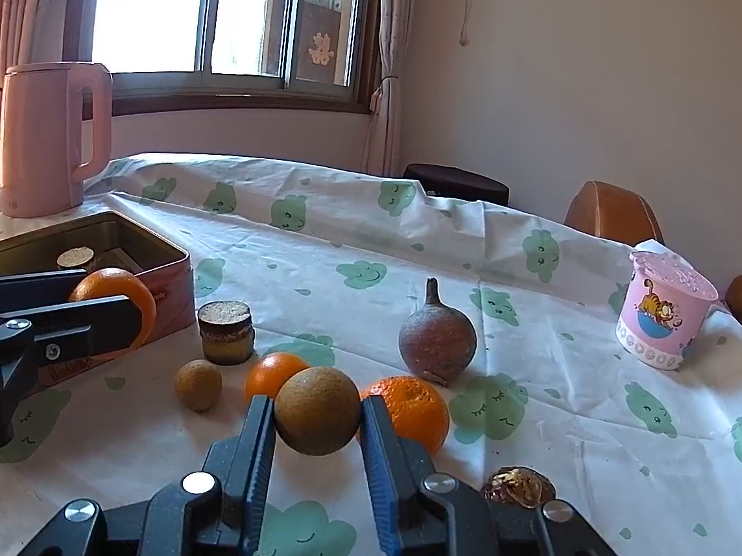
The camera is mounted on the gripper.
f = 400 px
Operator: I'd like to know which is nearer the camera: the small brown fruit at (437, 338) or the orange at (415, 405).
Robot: orange
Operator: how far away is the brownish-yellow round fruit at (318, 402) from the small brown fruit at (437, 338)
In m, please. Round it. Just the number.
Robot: 0.13
